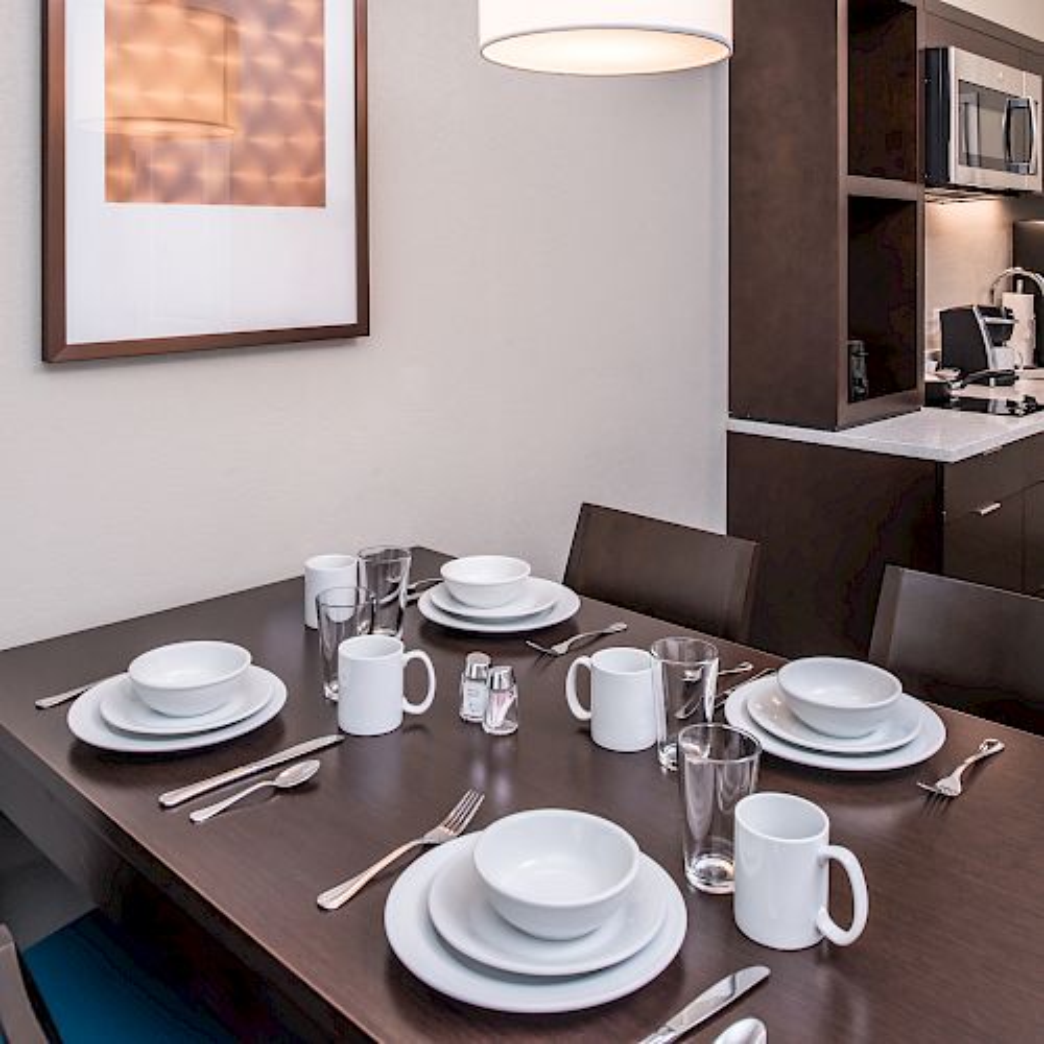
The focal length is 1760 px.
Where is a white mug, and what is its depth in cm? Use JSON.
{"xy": [790, 873], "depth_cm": 140.6}
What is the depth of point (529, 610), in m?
2.171
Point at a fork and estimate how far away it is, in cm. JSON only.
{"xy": [431, 838], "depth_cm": 157.2}
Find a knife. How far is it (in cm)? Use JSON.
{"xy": [247, 771], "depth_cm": 171.8}
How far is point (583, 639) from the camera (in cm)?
211.0
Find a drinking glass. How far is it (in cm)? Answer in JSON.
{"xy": [713, 798], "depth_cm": 150.6}
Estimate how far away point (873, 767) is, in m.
1.689
